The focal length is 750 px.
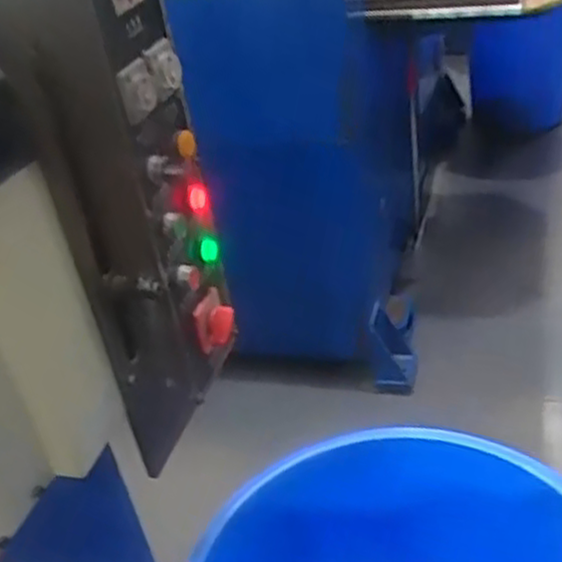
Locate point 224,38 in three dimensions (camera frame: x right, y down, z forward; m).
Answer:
(-0.110, -0.475, 1.484)

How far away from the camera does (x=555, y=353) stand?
196.6 centimetres

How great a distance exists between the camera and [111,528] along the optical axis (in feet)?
2.595

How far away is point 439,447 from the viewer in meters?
1.065

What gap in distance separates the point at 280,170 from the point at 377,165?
336 millimetres

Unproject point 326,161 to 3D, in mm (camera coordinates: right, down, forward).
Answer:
(114, -298, 1882)

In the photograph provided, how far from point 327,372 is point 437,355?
11.44 inches

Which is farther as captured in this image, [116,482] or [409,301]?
[409,301]

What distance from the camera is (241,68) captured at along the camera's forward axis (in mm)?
1563

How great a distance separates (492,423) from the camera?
190.4 cm

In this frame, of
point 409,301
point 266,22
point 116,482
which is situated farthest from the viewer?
point 409,301

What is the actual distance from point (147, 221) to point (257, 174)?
1119 mm

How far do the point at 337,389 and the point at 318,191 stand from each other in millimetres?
515

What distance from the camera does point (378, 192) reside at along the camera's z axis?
80.72 inches

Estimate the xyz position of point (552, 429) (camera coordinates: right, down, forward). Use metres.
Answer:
(0.681, 0.374, 1.854)

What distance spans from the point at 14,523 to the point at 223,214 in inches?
52.30

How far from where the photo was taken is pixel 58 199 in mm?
626

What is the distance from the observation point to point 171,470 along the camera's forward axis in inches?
72.94

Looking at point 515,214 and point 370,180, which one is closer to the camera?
point 370,180

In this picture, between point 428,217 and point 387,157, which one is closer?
point 387,157

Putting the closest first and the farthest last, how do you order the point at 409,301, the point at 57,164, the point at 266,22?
the point at 57,164
the point at 266,22
the point at 409,301

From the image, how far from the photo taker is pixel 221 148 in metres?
1.748

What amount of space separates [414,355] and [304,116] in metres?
0.667
